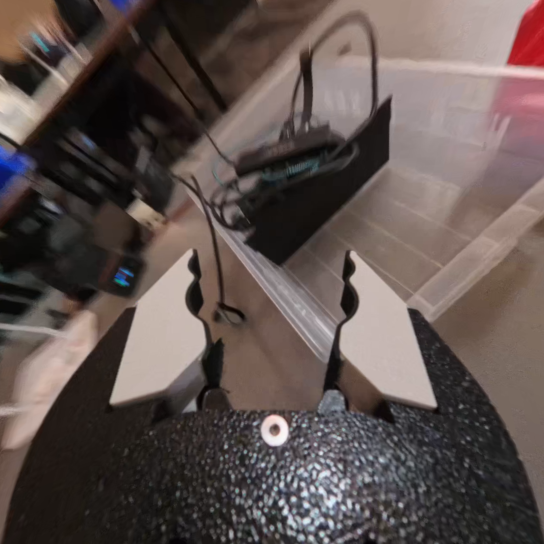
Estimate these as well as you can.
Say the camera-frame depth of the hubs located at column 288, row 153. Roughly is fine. About 0.23 metres.
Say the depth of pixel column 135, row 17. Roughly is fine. About 1.08 metres.
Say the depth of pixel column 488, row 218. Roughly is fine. About 0.21 metres.
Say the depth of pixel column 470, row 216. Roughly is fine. About 0.22 metres.
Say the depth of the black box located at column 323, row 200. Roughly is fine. About 0.25 metres.
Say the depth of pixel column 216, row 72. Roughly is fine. About 2.62 metres.
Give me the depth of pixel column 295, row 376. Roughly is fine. Around 0.23 metres.
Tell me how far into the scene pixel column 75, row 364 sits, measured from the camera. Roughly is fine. 0.40 metres.
